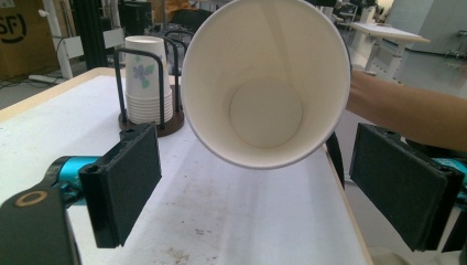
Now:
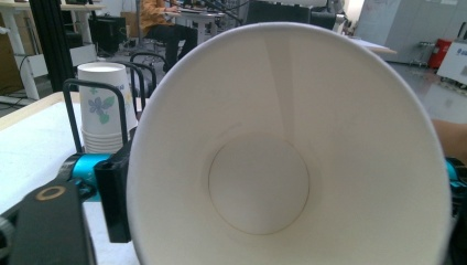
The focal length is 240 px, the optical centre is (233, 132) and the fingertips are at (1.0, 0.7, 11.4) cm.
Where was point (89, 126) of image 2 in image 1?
[133, 90]
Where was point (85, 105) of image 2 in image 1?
[130, 71]
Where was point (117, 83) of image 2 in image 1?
[157, 53]
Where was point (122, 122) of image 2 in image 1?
[160, 87]
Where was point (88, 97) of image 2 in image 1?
[133, 65]
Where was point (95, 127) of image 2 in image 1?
[137, 91]
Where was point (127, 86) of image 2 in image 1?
[164, 57]
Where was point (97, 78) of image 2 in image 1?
[141, 48]
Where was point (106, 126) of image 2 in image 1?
[146, 90]
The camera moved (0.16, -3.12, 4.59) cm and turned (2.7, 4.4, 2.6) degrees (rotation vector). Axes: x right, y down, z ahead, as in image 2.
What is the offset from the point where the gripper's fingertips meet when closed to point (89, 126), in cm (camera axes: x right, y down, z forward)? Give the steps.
In image 1: (133, 90)
Lens distortion: small
Corrected for the turn = (133, 90) rotated by (-2.7, -4.4, -2.6) degrees = (110, 105)
Parallax in x = 110 − 89 = 21 px
Pixels from centre = 110 − 233 = -123 px
Depth = (focal length × move right − pixels from centre × move ahead) / parallax = (240 × 0.16 − (-123) × 4.59) / 21 = (38.4 − (-564.57)) / 21 = 602.97 / 21 = 28.7 cm
Right of the camera ≈ -17.4 cm
Down from the camera ≈ -0.7 cm
Offset = (right, down, depth) − fingertips = (-17.4, -0.7, 28.7) − (1.0, 0.7, 11.4) = (-18.4, -1.4, 17.3) cm
Between the fingers? no
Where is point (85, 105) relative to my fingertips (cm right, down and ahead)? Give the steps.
In image 1: (130, 71)
Lens distortion: small
Corrected for the turn = (130, 71) rotated by (-2.7, -4.4, -2.6) degrees = (106, 86)
Parallax in x = 106 − 85 = 21 px
Pixels from centre = 106 − 233 = -127 px
Depth = (focal length × move right − pixels from centre × move ahead) / parallax = (240 × 0.16 − (-127) × 4.59) / 21 = (38.4 − (-582.93)) / 21 = 621.33 / 21 = 29.6 cm
Right of the camera ≈ -18.5 cm
Down from the camera ≈ -3.4 cm
Offset = (right, down, depth) − fingertips = (-18.5, -3.4, 29.6) − (1.0, 0.7, 11.4) = (-19.5, -4.1, 18.2) cm
Between the fingers? no
